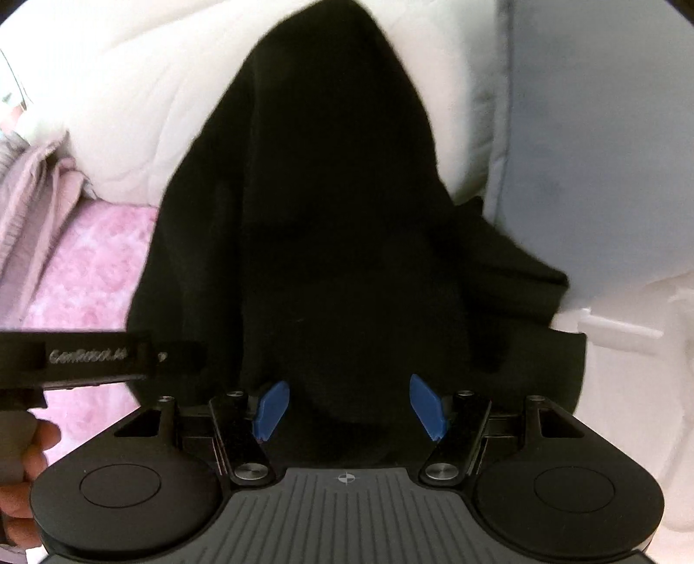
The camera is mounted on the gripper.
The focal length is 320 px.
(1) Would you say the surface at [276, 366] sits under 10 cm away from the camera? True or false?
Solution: false
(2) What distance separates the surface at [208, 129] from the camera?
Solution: Somewhere near 27.2 cm.
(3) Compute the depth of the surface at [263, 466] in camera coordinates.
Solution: Looks like 6.1 cm.
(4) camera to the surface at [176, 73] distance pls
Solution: Depth: 27.8 cm.
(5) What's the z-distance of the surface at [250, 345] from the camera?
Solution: That's 19.4 cm.
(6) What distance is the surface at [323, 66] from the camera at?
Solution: The camera is 19.9 cm from the surface at [323, 66].
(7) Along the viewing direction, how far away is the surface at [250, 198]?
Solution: Around 24.0 cm.
